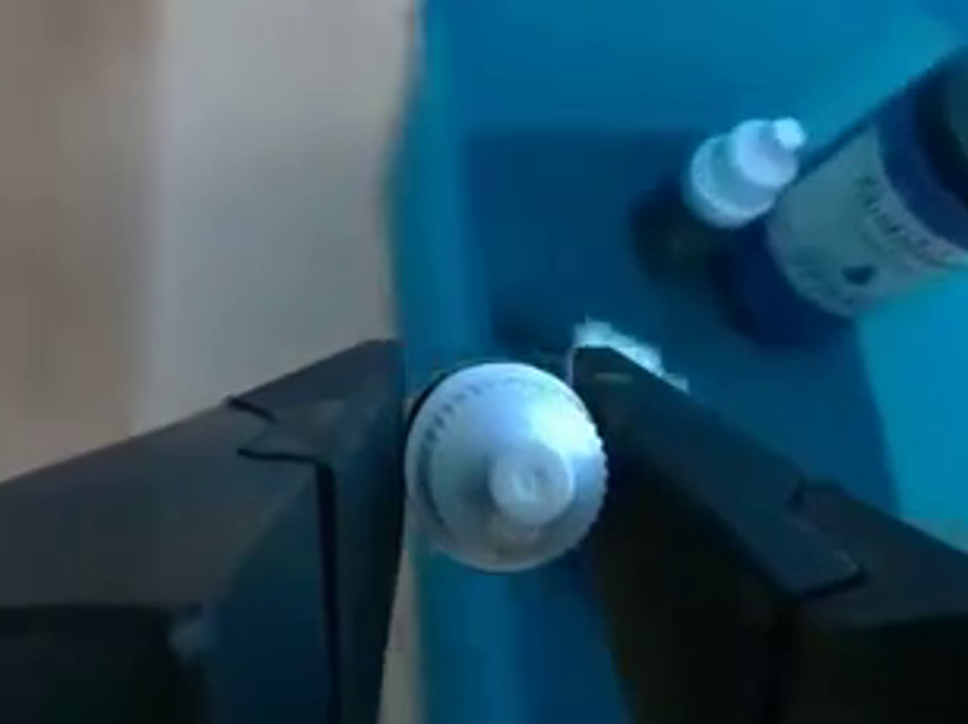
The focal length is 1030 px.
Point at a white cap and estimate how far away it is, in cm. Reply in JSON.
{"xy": [504, 463], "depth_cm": 8.3}
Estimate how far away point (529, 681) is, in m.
0.186
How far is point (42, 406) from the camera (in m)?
0.186
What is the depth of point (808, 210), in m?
0.203
